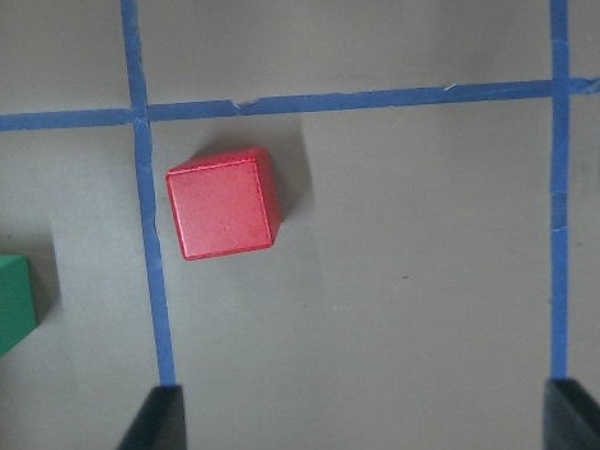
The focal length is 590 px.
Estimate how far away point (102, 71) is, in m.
0.34
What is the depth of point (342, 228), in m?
0.36
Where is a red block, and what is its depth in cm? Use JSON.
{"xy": [225, 204], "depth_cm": 30.5}
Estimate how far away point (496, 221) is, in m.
0.35
